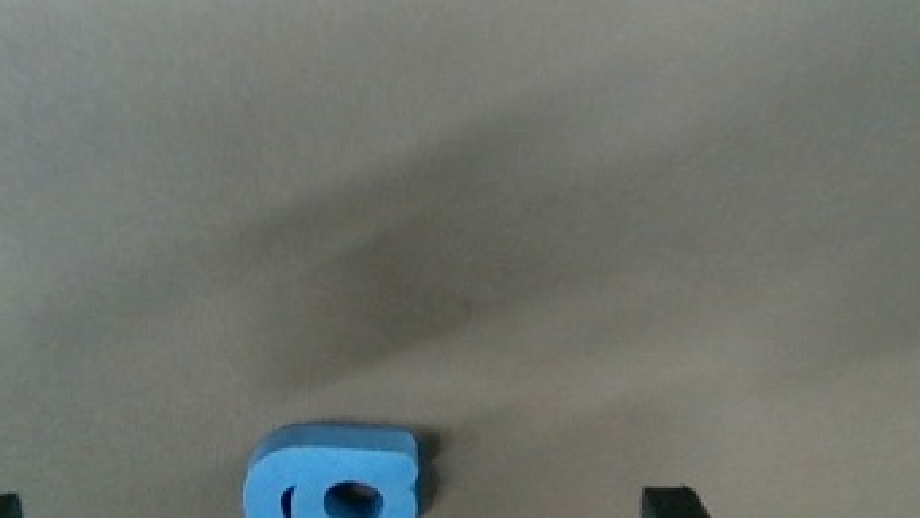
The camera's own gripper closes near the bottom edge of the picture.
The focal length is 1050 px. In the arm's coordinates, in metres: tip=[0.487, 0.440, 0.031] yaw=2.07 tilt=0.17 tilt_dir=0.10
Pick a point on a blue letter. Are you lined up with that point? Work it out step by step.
Blue letter: at (335, 486)
Spot straight below the gripper: (358, 393)
Offset right in the image ≈ -0.004 m
Offset up in the image ≈ -0.018 m
Image right, in the arm's axes = (cos(yaw), sin(yaw)) = (cos(2.07), sin(2.07)) = (-0.479, 0.878)
Image up, in the arm's axes = (-sin(yaw), cos(yaw)) = (-0.878, -0.479)
Move = offset right * image right + offset up * image up = -0.004 * (-0.479, 0.878) + (-0.018) * (-0.878, -0.479) = (0.018, 0.005) m
Goal = tip + move = (0.487, 0.440) + (0.018, 0.005) = (0.505, 0.445) m
Distance to move = sqrt(0.018^2 + 0.005^2) = 0.019 m
Lined up (within 0.02 m)? 0.019 < 0.02, so yes
